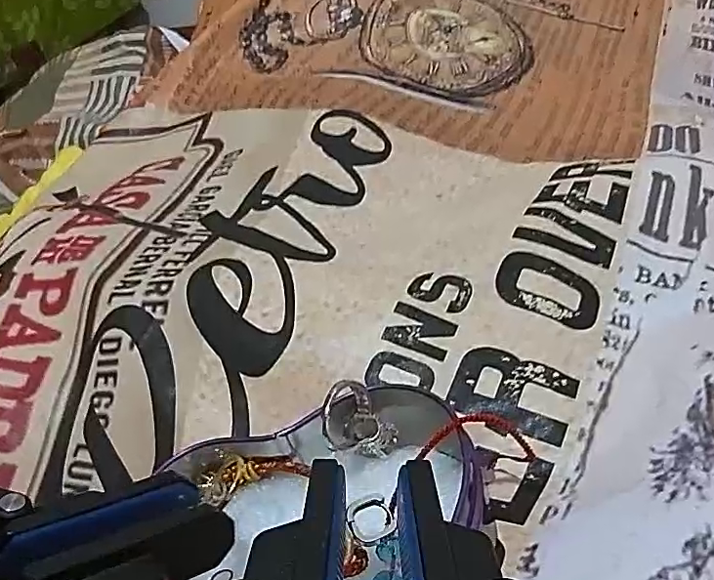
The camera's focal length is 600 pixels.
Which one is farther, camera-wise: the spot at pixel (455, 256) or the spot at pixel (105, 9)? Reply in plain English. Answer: The more distant is the spot at pixel (105, 9).
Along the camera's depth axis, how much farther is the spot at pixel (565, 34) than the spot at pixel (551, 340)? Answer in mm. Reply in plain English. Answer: Around 236 mm deeper.
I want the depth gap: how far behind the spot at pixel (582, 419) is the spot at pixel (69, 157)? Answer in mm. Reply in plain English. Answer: 329 mm more distance.
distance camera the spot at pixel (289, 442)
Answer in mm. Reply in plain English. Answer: I'd estimate 176 mm.
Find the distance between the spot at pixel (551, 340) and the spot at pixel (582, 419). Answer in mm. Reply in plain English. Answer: My estimate is 32 mm.
